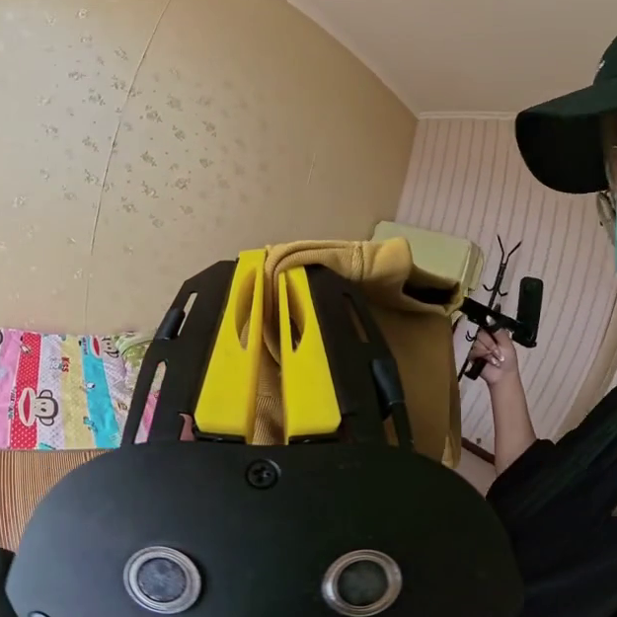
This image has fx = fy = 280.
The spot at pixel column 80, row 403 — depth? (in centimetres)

104.6 centimetres

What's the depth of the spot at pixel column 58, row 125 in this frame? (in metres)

0.867 metres

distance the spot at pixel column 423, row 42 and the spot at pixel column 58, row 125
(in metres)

2.994 metres

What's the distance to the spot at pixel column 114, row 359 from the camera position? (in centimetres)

144.2 centimetres

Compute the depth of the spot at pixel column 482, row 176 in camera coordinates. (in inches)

99.0 inches

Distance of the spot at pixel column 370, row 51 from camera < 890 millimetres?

no

